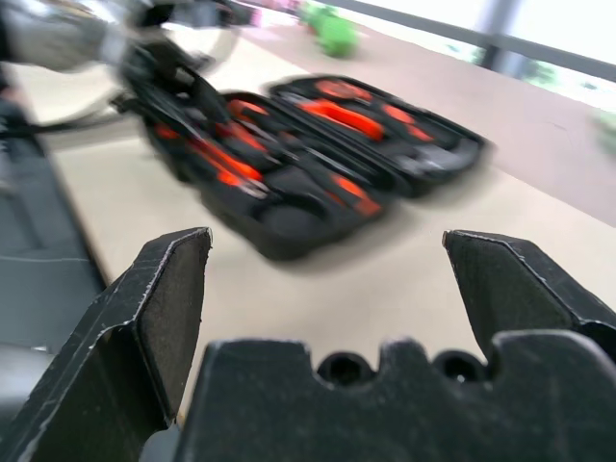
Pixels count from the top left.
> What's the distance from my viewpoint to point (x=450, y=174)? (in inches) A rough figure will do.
14
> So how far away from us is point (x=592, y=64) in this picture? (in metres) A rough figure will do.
0.72
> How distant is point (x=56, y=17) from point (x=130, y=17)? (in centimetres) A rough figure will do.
6
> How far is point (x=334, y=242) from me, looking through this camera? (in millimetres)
272
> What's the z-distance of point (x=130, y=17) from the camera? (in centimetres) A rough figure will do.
31
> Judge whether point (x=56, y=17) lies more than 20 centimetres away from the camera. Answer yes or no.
Yes
